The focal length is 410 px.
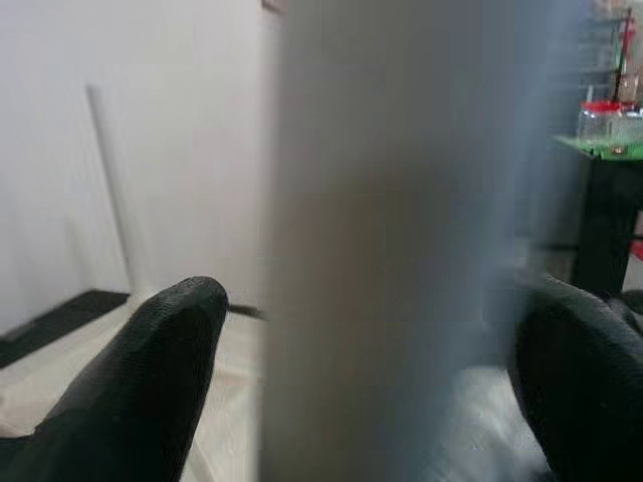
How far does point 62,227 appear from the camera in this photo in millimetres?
786

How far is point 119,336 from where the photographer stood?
72 mm

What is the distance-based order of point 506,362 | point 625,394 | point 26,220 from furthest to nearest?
point 26,220
point 506,362
point 625,394

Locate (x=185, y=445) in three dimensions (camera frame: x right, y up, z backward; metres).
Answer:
(-0.025, -0.038, -0.075)

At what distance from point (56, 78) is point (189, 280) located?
876 millimetres

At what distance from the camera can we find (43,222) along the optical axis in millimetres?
764

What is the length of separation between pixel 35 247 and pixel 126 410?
2.810ft

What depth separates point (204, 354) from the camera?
0.08m

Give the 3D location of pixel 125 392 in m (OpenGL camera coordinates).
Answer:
(-0.030, -0.023, -0.062)

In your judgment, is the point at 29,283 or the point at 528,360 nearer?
the point at 528,360

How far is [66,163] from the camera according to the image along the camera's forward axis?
0.79 meters

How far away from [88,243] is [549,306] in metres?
0.90

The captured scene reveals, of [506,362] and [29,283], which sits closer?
[506,362]

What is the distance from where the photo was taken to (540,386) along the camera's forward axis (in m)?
0.08

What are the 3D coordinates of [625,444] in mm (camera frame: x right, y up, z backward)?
(45, -30, -61)

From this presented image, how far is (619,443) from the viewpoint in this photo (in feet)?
0.20

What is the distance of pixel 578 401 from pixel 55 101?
934 millimetres

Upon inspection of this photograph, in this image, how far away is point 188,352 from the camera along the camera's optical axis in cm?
7.8

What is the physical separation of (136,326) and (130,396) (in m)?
0.01

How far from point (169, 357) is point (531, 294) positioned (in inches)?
2.86

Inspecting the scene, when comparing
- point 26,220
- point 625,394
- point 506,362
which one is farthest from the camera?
point 26,220

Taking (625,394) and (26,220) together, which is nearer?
(625,394)

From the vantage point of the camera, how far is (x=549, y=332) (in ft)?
0.26
